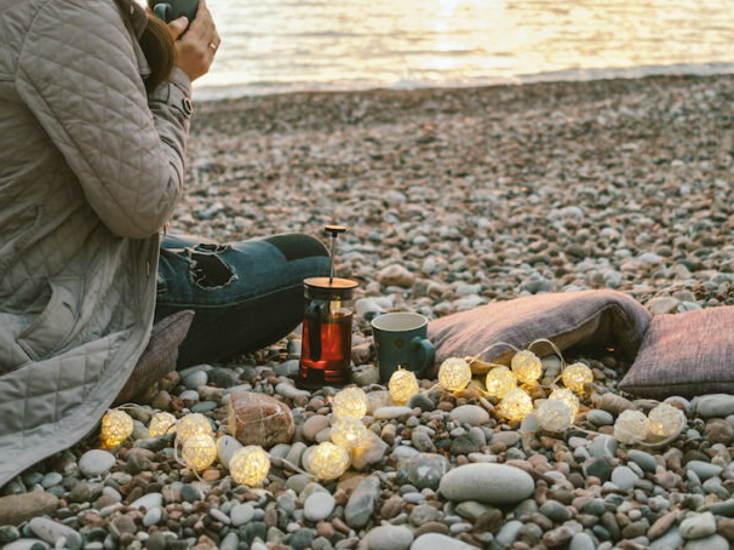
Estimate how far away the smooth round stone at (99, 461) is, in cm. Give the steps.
Edges: (78, 463), (116, 463)
Physical size ~ 12.7 cm
Size in the image = 116 - 78 = 38 px
Focal length ~ 810 px
Depth = focal length * physical size / size in the image = 810 * 12.7 / 38 = 270.7 cm
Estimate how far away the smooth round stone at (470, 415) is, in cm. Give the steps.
Edges: (449, 415), (489, 415)
Physical size ~ 14.7 cm
Size in the image = 489 - 449 = 40 px
Depth = focal length * physical size / size in the image = 810 * 14.7 / 40 = 297.7 cm
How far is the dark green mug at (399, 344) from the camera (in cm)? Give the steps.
Edges: (386, 312), (386, 384)
Physical size ~ 30.5 cm
Size in the image = 384 - 312 = 72 px
Depth = focal length * physical size / size in the image = 810 * 30.5 / 72 = 343.1 cm
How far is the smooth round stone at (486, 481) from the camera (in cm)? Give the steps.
Edges: (440, 480), (534, 487)
Physical size ~ 28.8 cm
Size in the image = sqrt((534 - 440)**2 + (487 - 480)**2) = 94 px
Depth = focal length * physical size / size in the image = 810 * 28.8 / 94 = 248.2 cm
